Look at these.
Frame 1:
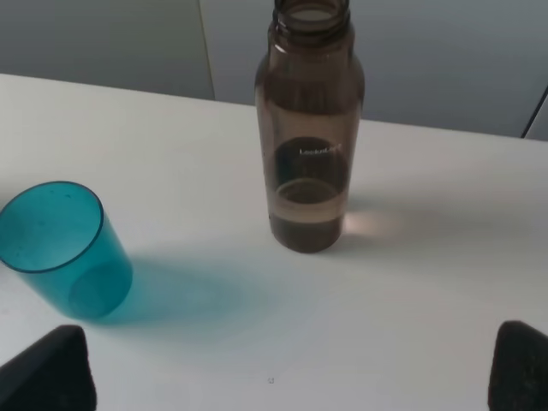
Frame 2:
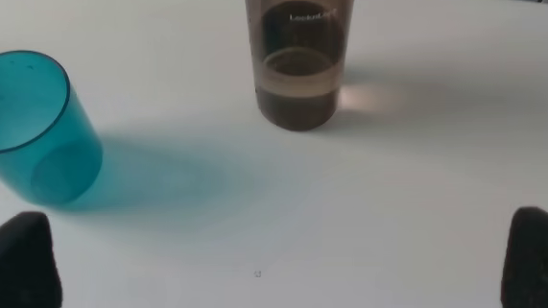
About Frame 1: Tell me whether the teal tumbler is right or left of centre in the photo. left
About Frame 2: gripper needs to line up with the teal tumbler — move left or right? left
